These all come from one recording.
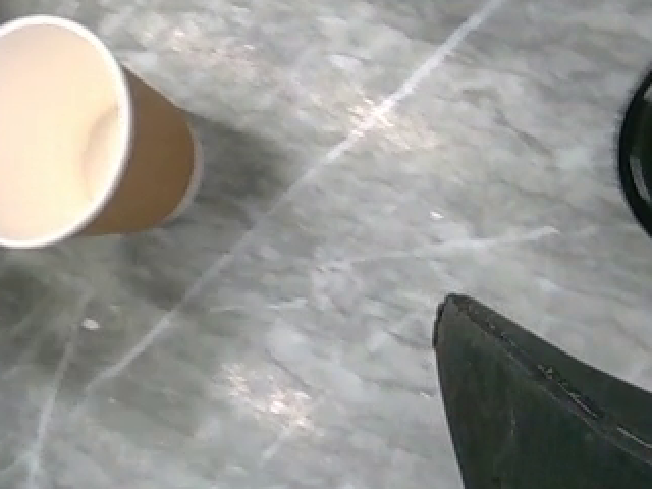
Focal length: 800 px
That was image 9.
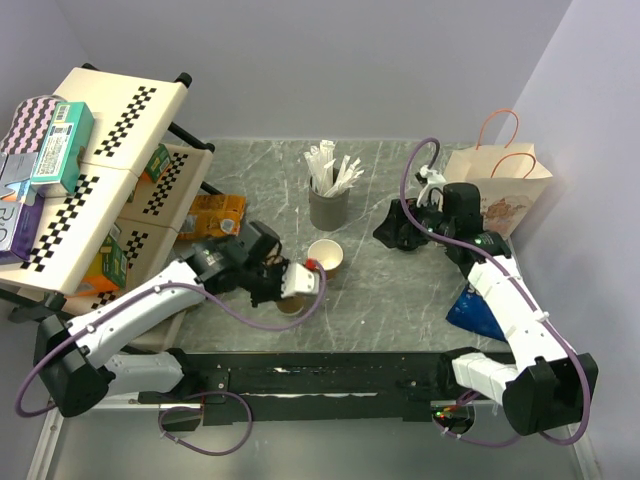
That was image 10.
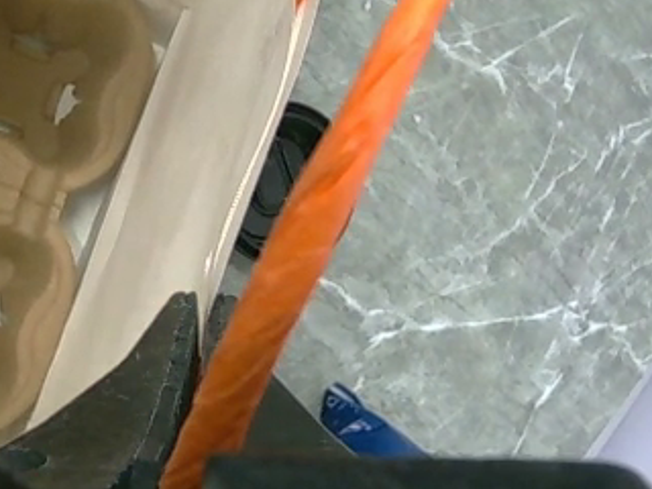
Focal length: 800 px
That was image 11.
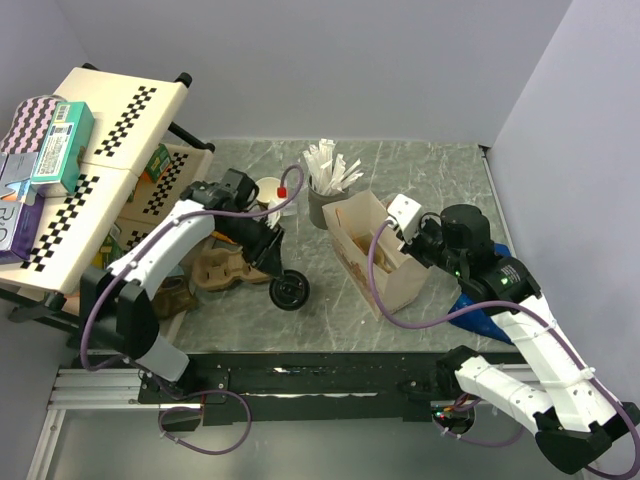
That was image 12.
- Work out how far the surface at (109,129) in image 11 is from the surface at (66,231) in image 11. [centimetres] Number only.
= 4.9
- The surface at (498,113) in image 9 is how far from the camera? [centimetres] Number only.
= 33.3
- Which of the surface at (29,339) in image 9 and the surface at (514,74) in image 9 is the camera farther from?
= surface at (29,339) in image 9
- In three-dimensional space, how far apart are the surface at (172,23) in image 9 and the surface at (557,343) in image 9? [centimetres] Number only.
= 22.4
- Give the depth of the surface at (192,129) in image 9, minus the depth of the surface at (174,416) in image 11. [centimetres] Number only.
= 27.9
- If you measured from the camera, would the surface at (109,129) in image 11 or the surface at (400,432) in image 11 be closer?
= surface at (109,129) in image 11
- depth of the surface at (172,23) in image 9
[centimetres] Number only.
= 37.8
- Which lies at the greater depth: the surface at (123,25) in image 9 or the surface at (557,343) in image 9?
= surface at (123,25) in image 9
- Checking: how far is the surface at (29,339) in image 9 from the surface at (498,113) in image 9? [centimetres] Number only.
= 24.8
